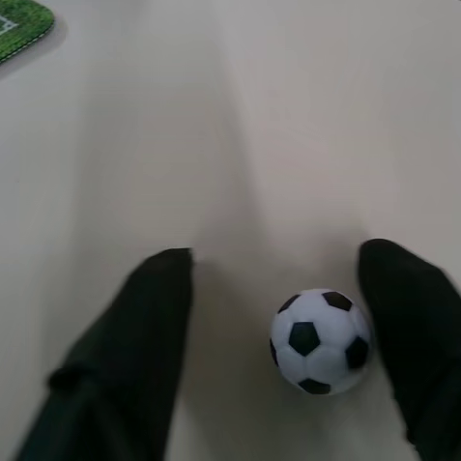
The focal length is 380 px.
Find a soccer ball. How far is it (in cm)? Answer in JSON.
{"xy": [321, 334], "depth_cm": 7.8}
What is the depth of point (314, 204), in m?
0.12
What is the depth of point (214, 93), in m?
0.14
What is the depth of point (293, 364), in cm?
8.1
